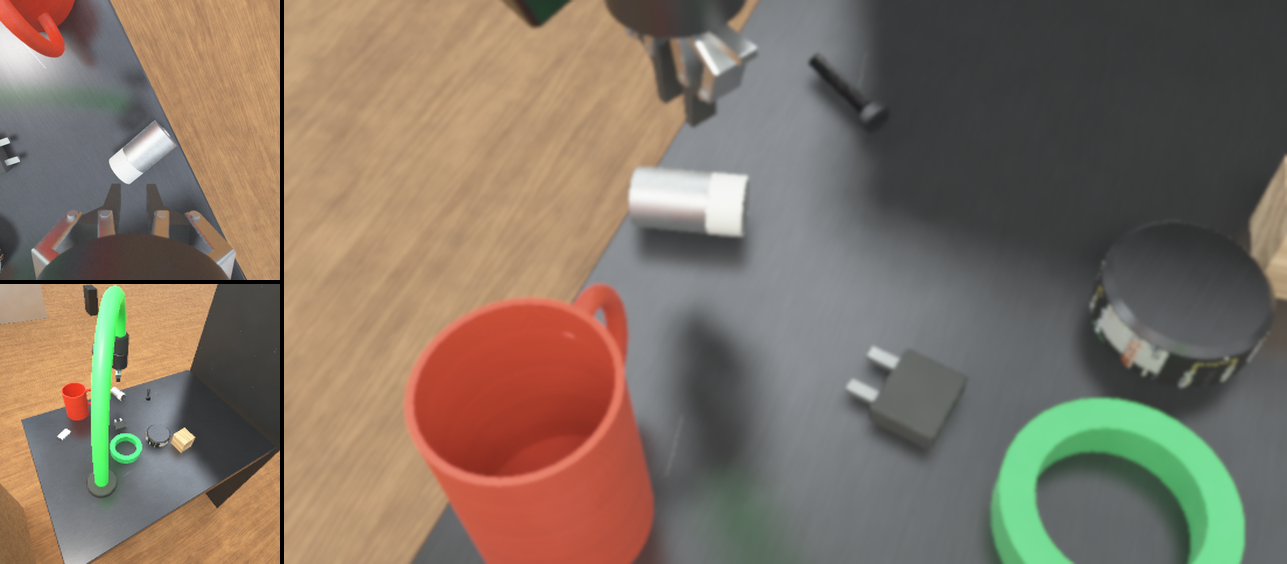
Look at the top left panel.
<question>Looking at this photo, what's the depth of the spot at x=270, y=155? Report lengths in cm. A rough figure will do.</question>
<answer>96 centimeters</answer>
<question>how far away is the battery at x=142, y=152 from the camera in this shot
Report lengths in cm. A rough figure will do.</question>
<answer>18 centimeters</answer>
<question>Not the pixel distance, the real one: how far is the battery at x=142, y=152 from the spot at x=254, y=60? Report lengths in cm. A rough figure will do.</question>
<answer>87 centimeters</answer>
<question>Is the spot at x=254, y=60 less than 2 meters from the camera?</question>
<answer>Yes</answer>
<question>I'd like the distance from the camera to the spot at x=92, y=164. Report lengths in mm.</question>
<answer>222 millimeters</answer>
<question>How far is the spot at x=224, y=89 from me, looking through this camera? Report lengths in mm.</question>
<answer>871 millimeters</answer>
